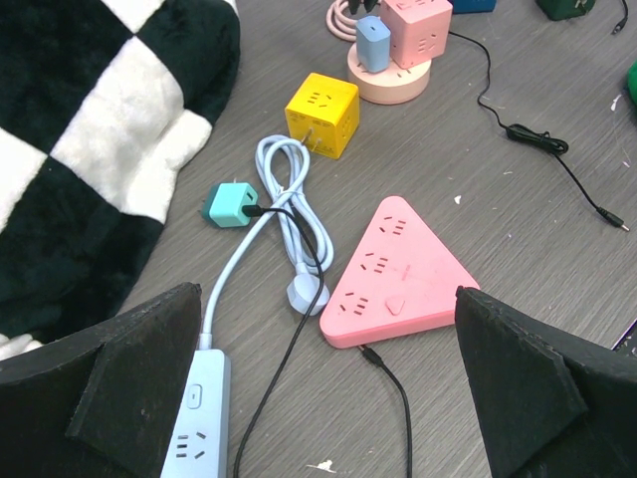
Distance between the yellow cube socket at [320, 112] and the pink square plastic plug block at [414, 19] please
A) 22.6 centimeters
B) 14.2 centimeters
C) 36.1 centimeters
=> B
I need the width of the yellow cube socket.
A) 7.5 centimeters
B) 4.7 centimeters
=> A
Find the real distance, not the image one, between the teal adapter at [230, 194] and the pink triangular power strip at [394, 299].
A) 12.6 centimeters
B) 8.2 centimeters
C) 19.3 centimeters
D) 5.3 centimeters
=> C
